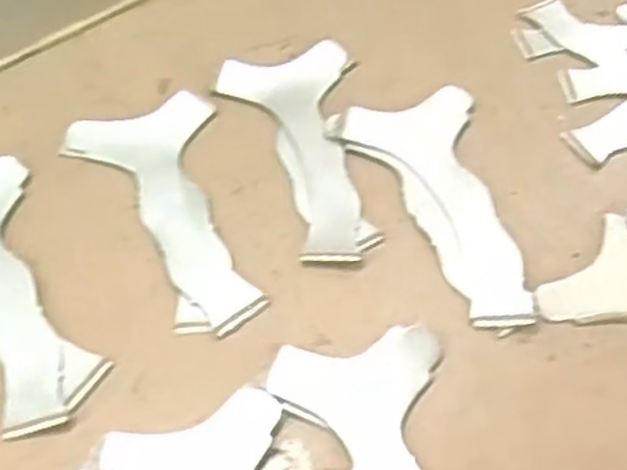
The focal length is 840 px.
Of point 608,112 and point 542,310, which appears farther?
point 608,112

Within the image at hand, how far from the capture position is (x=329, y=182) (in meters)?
0.534

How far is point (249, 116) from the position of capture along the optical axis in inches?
22.37

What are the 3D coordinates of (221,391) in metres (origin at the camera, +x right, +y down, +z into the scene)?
(-0.048, 0.083, 0.447)

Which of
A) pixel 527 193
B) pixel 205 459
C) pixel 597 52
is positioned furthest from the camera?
pixel 597 52

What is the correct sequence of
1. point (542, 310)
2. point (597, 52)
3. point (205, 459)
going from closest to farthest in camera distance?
point (205, 459), point (542, 310), point (597, 52)

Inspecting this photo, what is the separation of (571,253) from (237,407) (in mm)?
217

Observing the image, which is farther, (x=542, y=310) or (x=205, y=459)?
(x=542, y=310)

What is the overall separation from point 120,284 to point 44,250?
5.3 centimetres

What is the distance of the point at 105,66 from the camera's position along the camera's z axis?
1.989 feet

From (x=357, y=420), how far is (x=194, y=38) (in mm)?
330

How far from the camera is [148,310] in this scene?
476mm

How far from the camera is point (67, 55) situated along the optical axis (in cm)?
61.5

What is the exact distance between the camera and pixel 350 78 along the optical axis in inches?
23.34

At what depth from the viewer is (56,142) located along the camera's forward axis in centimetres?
55.2

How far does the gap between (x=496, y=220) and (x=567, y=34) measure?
19.7 cm

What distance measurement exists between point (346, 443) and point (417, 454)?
3.6cm

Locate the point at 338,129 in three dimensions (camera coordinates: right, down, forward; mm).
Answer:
(16, -70, 556)

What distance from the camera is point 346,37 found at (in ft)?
2.041

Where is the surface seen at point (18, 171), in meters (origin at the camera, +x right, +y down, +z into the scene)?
(-0.186, -0.040, 0.533)

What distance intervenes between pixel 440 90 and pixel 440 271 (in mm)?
147

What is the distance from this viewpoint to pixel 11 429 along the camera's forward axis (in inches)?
17.05
